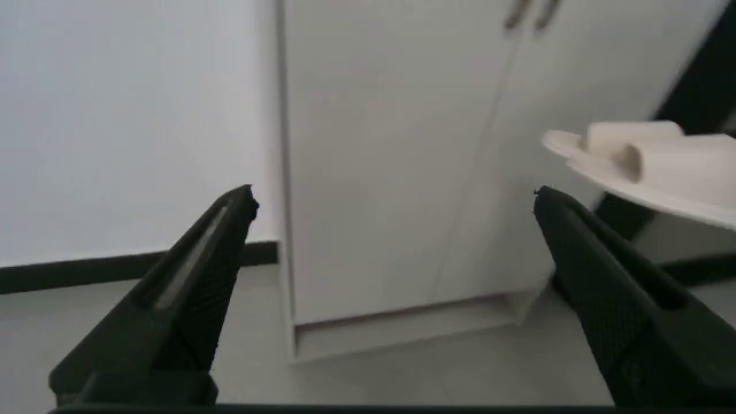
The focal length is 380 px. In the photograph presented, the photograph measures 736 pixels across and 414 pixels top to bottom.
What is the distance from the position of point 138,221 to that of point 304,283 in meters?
0.349

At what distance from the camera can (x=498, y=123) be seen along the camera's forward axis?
0.430 meters

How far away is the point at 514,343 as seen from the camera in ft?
2.368

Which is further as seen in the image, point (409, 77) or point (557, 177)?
point (557, 177)

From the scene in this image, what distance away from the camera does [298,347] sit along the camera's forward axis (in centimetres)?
65.1

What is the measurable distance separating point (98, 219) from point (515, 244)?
0.693m

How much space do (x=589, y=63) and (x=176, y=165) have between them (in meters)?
0.597

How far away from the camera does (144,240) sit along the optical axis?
0.672 meters

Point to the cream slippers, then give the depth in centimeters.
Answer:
(643, 155), 23.7 centimeters

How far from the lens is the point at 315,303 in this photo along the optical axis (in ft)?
1.792

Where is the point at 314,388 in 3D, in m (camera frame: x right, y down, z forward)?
(-0.083, 0.296, 0.619)

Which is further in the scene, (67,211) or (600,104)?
(67,211)

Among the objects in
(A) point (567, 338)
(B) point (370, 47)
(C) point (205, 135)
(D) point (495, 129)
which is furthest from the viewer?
(A) point (567, 338)

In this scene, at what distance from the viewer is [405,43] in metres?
0.334

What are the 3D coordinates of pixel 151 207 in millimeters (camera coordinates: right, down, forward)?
(-365, -6, 636)

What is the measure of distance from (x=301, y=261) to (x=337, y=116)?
202mm

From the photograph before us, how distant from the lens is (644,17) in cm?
40.1

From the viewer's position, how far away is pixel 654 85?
46.8cm
